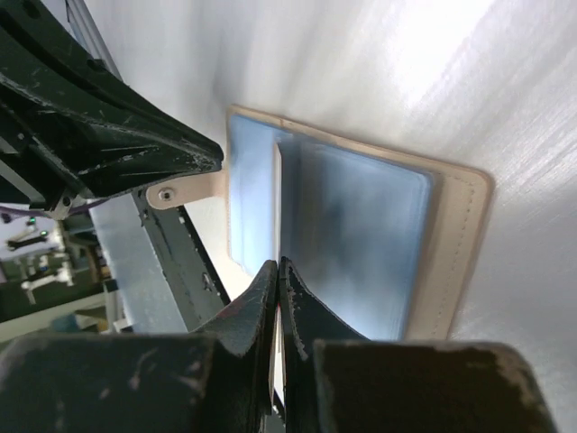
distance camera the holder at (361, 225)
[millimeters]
141 mm
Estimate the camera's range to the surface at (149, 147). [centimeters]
19.5 cm
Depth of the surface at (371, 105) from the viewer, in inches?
5.1 in
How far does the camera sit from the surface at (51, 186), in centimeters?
19.8 cm
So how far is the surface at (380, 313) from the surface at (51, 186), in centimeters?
18.9 cm
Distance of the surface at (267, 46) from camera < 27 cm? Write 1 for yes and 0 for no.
1
